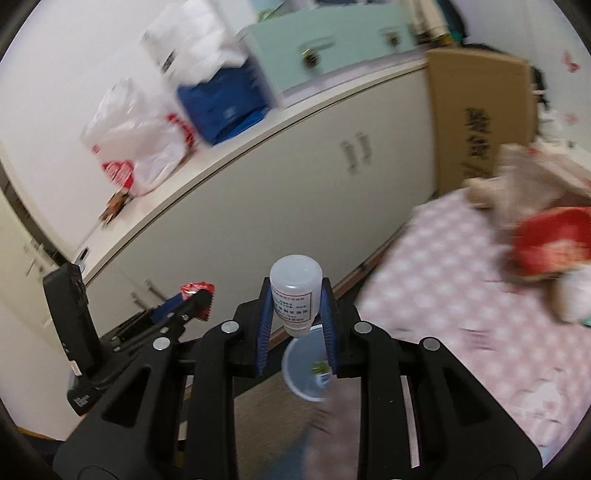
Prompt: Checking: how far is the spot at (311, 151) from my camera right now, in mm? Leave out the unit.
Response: 606

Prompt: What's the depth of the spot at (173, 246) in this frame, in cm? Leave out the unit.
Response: 52.1

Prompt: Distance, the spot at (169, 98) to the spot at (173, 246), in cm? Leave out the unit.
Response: 48.3

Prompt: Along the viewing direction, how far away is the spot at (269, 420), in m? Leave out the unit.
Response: 0.673

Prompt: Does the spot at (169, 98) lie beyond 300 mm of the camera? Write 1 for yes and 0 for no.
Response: 1

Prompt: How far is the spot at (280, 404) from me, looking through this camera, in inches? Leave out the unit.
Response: 28.1

